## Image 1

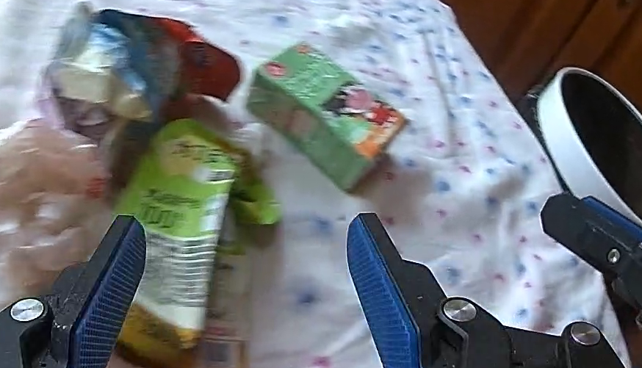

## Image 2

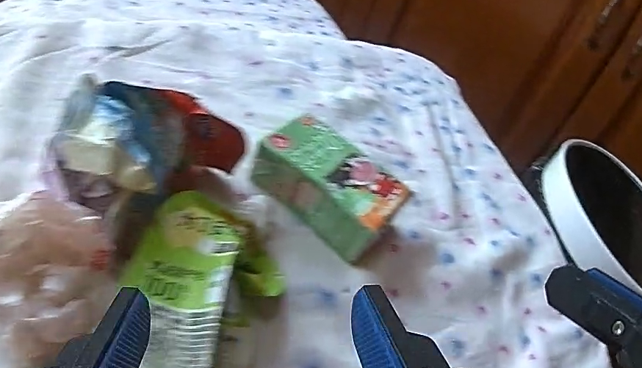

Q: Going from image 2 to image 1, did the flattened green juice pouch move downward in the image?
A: No.
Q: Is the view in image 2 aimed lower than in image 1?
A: No.
